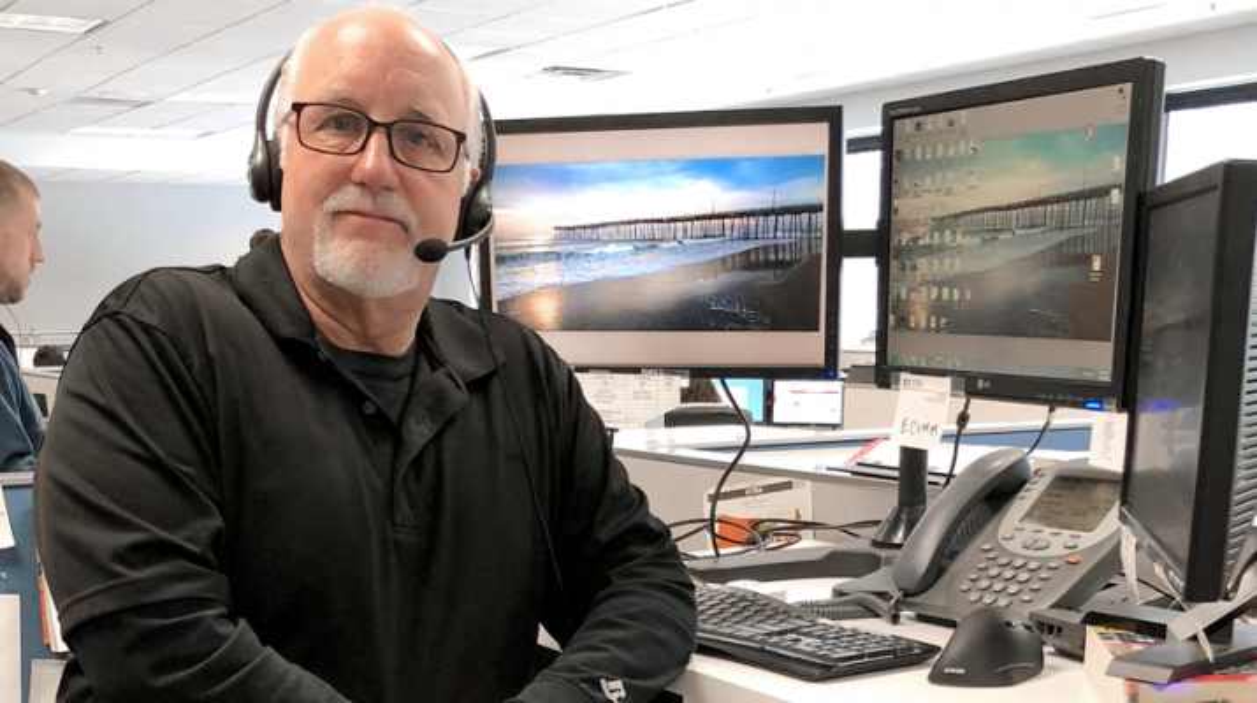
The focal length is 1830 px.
> From the camera's viewpoint, is the computer keyboard @ 795,638 closer in than the computer monitor @ 672,241?
Options: No | Yes
Yes
> Determine whether the spot at 1018,276 or the spot at 579,306 is closer to the camera.
Options: the spot at 579,306 | the spot at 1018,276
the spot at 1018,276
> I want to know how far the computer keyboard @ 795,638 is from the computer monitor @ 672,241.
Options: 3.0 feet | 2.1 feet
2.1 feet
> Which sits further from the lens, the spot at 429,181 or the spot at 72,517?
Options: the spot at 429,181 | the spot at 72,517
the spot at 429,181
> The black desk phone @ 1013,540 to the monitor stand @ 839,554, how far?
Options: 1.8 feet | 0.9 feet
0.9 feet
> Tell me how far into the scene the black desk phone @ 1013,540 sits, measured from the camera.
Options: 13.3 feet | 1.6 feet | 3.2 feet | 6.5 feet
6.5 feet
> How far from the camera would you say the monitor stand @ 839,554 is?
Options: 7.3 feet | 17.1 feet | 11.2 feet
7.3 feet
> distance the spot at 1018,276 and the spot at 72,517
Options: 3.4 feet | 1.6 feet
3.4 feet
